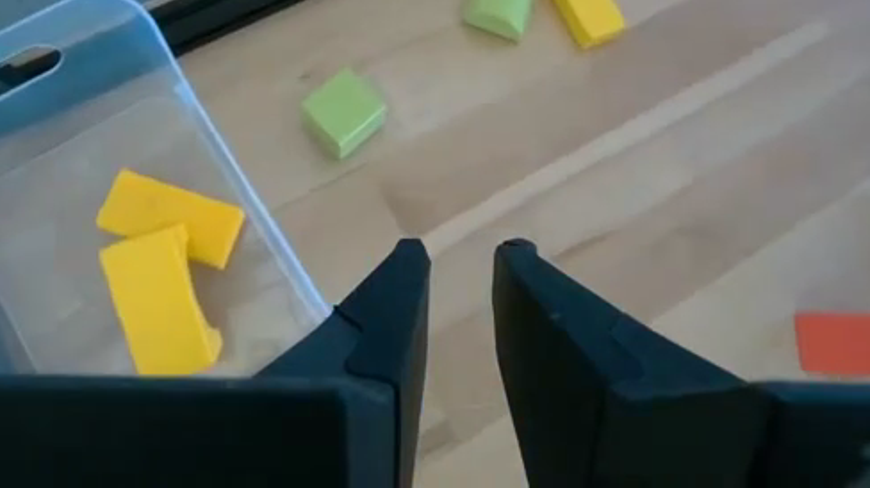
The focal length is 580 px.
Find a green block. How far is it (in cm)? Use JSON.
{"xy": [343, 107], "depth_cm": 27.6}
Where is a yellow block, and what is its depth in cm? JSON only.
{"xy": [592, 15], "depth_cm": 31.9}
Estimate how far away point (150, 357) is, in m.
0.230
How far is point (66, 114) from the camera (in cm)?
28.2
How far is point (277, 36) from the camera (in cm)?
31.2
